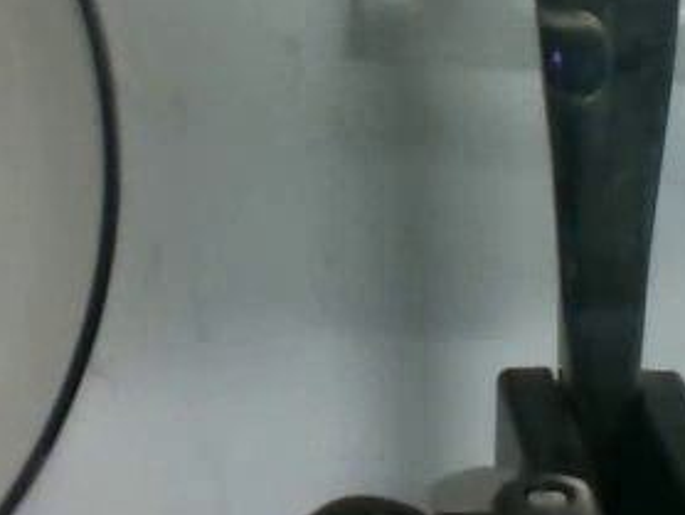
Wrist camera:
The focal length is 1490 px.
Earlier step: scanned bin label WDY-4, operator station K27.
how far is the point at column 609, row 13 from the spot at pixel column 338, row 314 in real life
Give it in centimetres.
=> 9.6 cm
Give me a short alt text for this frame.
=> Close view of a pale surface with a dark tapered piece at right and a curved black edge at left.
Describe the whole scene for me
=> A blurry close-up over a pale, greyish-white surface with soft shadows. A pale round shape with a thin black edge is cut off at the left. On the right, a long dark tapered piece runs down to black parts at the bottom, probably the gripper.
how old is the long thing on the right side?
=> Can't tell from a photo.
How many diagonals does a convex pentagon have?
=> A convex pentagon has five diagonals.
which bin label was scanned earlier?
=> WDY-4
